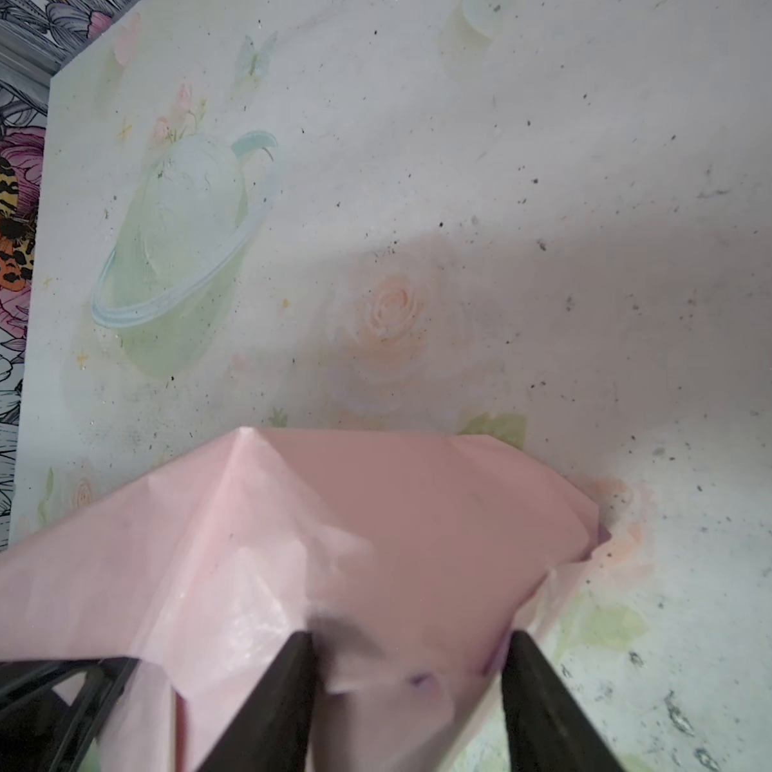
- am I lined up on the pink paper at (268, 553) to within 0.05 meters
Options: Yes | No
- Yes
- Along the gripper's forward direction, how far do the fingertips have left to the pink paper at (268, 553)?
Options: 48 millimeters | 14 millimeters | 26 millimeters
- 14 millimeters
